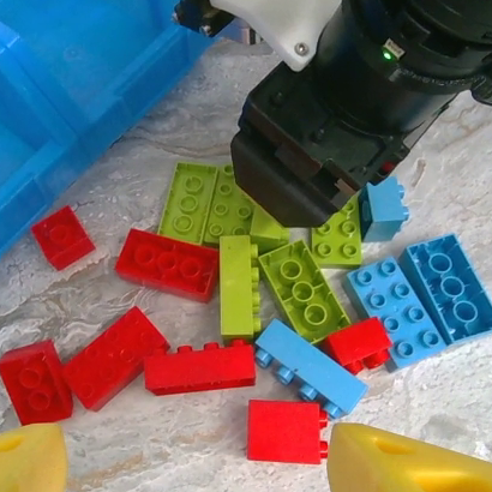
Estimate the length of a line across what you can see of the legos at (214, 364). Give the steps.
True size ~ 6.3 cm
Opposite edges: (145, 372), (254, 360)
Size in the image = sqrt((254 - 145)**2 + (372 - 360)**2) = 110 px
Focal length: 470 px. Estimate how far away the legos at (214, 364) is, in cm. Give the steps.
Depth = focal length * true size / size in the image = 470 * 6.3 / 110 = 26.9 cm
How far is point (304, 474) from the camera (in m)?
0.271
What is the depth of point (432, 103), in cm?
17.3
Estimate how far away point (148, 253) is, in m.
0.313
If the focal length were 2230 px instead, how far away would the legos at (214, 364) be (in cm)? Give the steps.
Depth = focal length * true size / size in the image = 2230 * 6.3 / 110 = 127.7 cm
